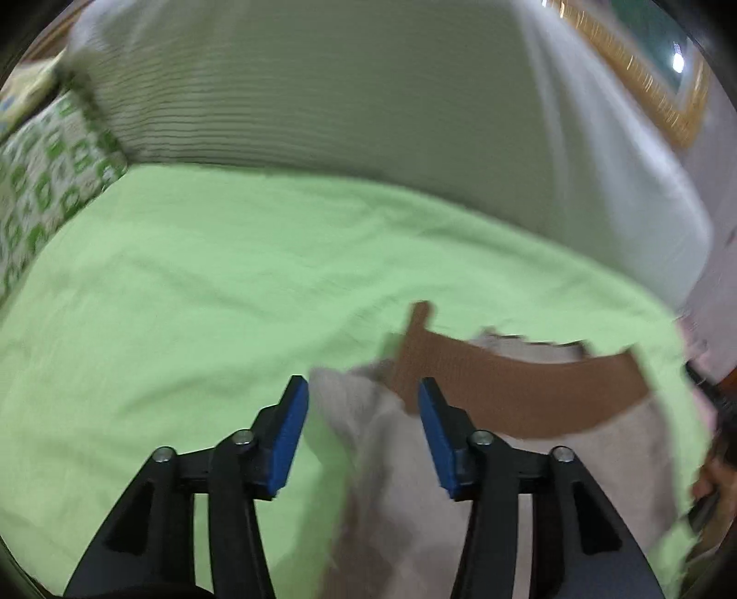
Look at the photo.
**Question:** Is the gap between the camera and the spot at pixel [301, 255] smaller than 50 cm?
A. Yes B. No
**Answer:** A.

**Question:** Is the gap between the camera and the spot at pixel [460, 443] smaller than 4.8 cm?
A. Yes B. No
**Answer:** B.

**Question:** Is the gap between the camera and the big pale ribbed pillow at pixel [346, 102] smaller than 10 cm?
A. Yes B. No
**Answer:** B.

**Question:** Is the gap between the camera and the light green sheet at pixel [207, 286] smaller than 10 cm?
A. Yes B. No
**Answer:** B.

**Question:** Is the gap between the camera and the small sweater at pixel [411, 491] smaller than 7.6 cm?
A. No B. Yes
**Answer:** A.

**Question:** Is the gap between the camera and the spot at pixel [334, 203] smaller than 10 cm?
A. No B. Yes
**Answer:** A.

